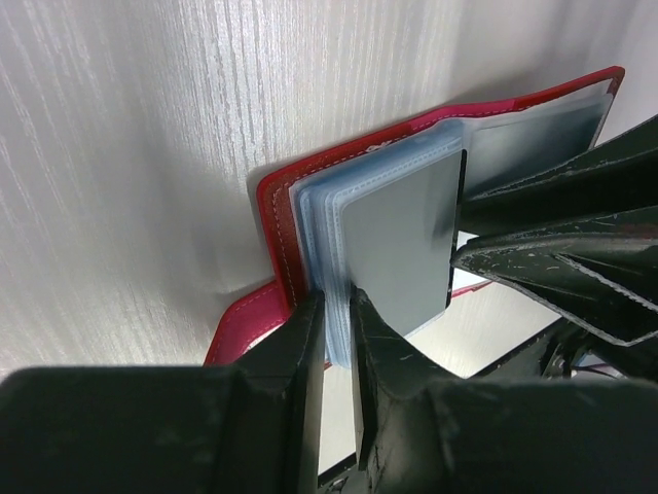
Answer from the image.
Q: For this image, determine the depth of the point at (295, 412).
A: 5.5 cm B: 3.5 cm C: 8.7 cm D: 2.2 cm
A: A: 5.5 cm
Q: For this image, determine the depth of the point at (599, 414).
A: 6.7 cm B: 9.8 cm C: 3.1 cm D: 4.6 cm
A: C: 3.1 cm
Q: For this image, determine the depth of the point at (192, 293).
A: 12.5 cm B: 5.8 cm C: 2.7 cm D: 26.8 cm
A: A: 12.5 cm
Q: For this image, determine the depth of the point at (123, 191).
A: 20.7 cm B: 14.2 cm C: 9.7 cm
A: C: 9.7 cm
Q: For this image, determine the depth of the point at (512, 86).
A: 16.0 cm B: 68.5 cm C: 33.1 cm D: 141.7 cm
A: A: 16.0 cm
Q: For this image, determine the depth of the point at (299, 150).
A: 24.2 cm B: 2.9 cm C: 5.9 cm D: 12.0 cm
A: D: 12.0 cm
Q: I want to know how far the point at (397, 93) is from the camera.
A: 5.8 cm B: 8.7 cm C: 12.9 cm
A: C: 12.9 cm
